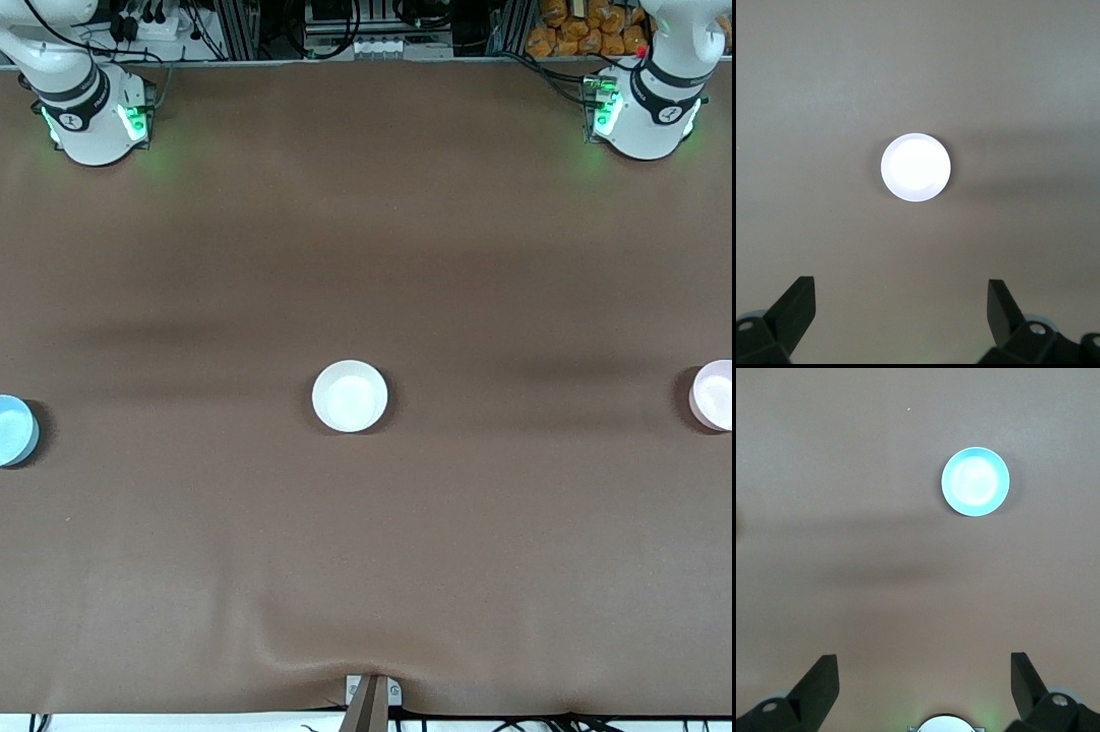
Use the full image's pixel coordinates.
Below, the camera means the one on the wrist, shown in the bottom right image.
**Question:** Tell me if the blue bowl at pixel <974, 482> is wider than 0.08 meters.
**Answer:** Yes

